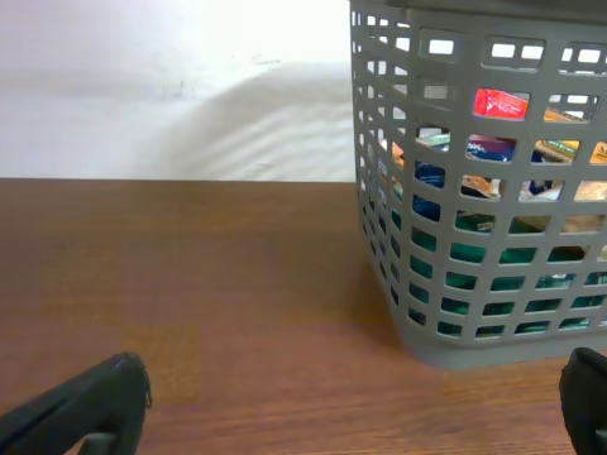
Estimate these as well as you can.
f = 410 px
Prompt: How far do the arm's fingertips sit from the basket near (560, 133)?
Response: Approximately 17.1 cm.

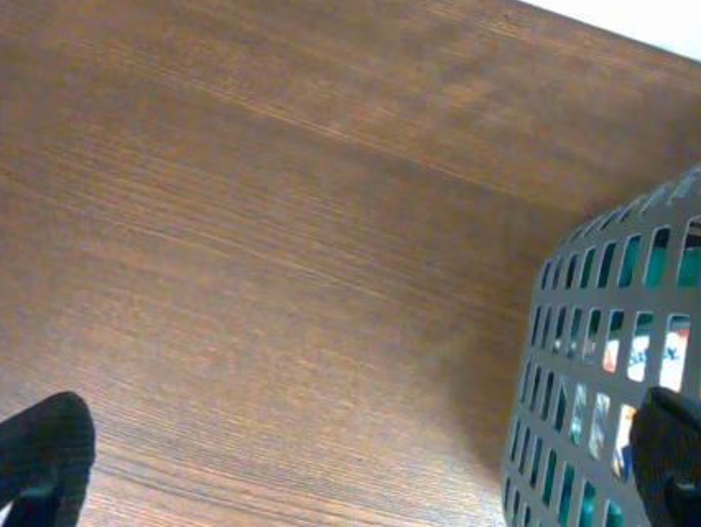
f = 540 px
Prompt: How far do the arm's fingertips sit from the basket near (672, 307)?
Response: Approximately 13.0 cm.

